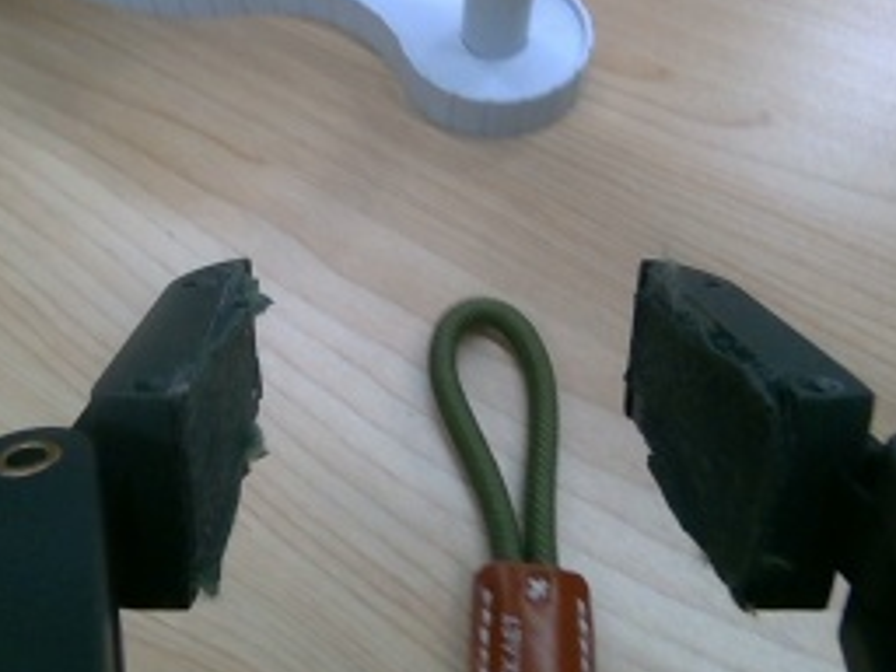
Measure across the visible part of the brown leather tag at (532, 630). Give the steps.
Actual size ≈ 2.3 cm
Opposite edges: (474, 630), (589, 630)
Size in pixels = 589 - 474 = 115 px
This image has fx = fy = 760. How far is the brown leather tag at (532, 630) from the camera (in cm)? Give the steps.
Distance = focal length * actual size / size in pixels = 760 * 2.3 / 115 = 15.2 cm
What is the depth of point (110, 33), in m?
0.253
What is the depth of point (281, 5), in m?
0.251
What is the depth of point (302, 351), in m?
0.196
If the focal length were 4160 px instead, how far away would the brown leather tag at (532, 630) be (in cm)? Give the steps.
Distance = focal length * actual size / size in pixels = 4160 * 2.3 / 115 = 83.2 cm
